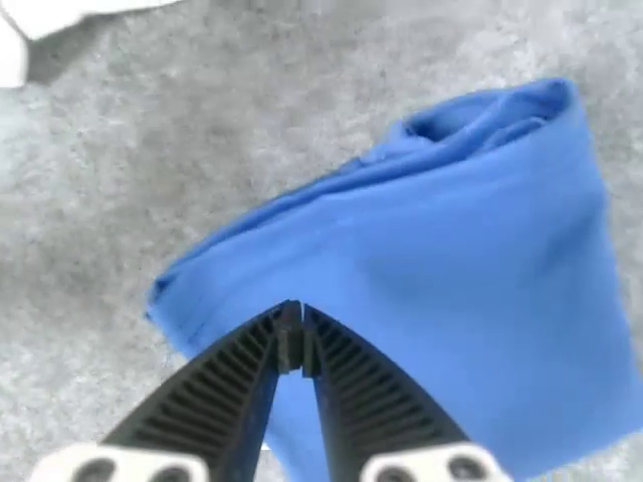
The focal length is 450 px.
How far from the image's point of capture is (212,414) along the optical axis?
8.8cm

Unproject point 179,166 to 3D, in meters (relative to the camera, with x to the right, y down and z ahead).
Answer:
(-0.055, -0.027, 0.165)

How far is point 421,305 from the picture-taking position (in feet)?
0.603

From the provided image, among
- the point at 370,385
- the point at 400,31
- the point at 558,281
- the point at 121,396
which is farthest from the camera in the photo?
the point at 121,396

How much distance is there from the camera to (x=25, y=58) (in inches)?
5.50

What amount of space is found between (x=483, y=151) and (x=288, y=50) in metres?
0.073

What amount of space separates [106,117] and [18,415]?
0.504 ft

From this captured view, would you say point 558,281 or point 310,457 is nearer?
point 558,281

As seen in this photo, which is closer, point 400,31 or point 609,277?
point 400,31

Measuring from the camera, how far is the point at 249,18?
0.145m

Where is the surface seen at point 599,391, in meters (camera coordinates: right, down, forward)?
(0.119, 0.066, 0.201)

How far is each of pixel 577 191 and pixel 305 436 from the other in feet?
0.520

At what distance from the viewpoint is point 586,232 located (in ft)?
0.559

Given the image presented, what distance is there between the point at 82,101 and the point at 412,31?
0.114 metres

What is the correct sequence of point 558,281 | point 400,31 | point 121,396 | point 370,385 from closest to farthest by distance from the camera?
point 370,385 → point 400,31 → point 558,281 → point 121,396

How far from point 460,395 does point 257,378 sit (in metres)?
0.131

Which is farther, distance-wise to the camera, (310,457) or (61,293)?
(310,457)

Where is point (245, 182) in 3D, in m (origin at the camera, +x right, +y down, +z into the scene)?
(-0.031, -0.022, 0.167)

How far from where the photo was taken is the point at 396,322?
184 millimetres

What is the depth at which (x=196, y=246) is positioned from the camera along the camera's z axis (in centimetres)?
17.6

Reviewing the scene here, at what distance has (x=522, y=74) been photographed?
0.152m

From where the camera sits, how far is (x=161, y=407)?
0.088 metres
